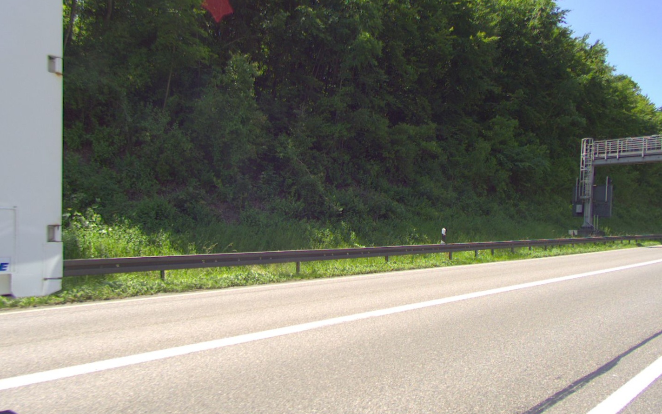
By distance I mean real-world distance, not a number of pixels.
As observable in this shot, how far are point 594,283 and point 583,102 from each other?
4993 centimetres

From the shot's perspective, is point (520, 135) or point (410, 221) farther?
point (520, 135)

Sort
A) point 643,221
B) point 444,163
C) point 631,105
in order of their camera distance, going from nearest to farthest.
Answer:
point 444,163
point 643,221
point 631,105

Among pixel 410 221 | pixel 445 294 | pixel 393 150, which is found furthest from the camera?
pixel 393 150

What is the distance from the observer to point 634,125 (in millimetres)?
66044

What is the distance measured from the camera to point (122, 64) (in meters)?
2.13

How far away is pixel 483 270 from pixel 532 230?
17328mm

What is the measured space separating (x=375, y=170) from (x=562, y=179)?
935 inches

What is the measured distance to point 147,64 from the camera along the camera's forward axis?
7.20 ft

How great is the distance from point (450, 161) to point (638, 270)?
19.6m

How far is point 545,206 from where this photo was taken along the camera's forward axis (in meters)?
37.6

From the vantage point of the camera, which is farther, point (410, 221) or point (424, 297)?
point (410, 221)

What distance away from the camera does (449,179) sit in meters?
36.9

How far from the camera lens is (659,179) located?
75501 millimetres

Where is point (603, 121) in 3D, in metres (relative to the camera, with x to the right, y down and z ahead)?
(30.66, -9.28, 55.49)

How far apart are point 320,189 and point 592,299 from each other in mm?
12260

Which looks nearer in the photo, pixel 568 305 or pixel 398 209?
pixel 568 305

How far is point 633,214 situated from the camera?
52854mm

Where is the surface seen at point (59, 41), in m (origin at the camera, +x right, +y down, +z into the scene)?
(-1.18, -0.69, 1.93)

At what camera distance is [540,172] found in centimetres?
4470

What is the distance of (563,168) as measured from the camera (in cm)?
4494

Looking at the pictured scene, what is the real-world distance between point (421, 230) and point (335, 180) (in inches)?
213

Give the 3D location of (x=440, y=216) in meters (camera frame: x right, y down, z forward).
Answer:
(6.08, 0.51, 26.38)
